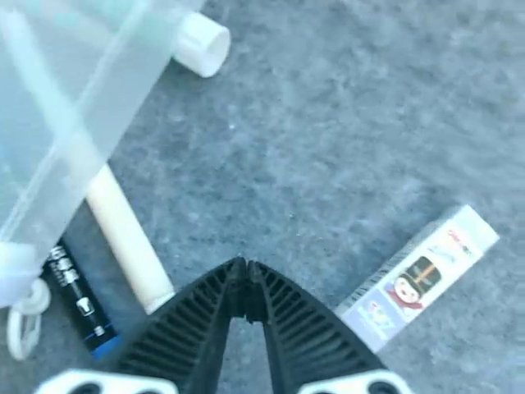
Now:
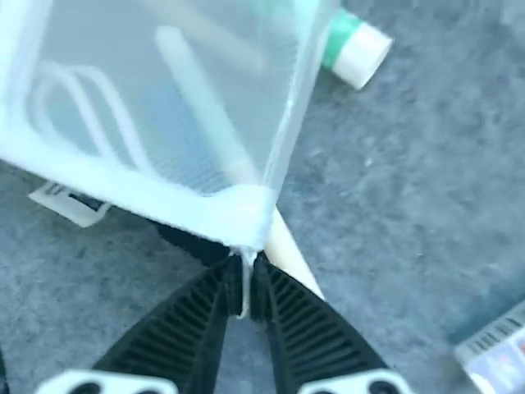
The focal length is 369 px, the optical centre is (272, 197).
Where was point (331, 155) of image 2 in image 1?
[195, 122]
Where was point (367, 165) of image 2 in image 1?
[230, 129]
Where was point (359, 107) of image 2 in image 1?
[221, 77]
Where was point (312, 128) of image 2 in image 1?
[174, 97]
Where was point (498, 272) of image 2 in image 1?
[366, 226]
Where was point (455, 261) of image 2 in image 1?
[325, 219]
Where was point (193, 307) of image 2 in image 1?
on the gripper
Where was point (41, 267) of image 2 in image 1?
out of view
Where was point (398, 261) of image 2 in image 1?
[269, 224]
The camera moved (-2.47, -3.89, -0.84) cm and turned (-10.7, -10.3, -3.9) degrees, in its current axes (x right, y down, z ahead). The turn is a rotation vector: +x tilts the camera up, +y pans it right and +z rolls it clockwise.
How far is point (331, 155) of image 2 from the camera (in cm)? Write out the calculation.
Match in image 1: (195, 122)
Lens distortion: small
Corrected for the turn = (195, 122) rotated by (10.7, 10.3, 3.9) degrees = (268, 46)
Parallax in y = 46 - 155 = -109 px
Pixels from centre = 46 - 197 = -151 px
Depth = (focal length × move down - pixels from centre × move ahead) / parallax = (369 × (-3.89) - (-151) × (-0.84)) / (-109) = (-1435.41 - 126.84) / (-109) = -1562.25 / (-109) = 14.3 cm
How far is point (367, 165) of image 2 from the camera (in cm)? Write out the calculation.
Match in image 1: (230, 129)
Lens distortion: small
Corrected for the turn = (230, 129) rotated by (10.7, 10.3, 3.9) degrees = (304, 54)
Parallax in y = 54 - 165 = -111 px
Pixels from centre = 54 - 197 = -143 px
Depth = (focal length × move down - pixels from centre × move ahead) / parallax = (369 × (-3.89) - (-143) × (-0.84)) / (-111) = (-1435.41 - 120.12) / (-111) = -1555.53 / (-111) = 14.0 cm
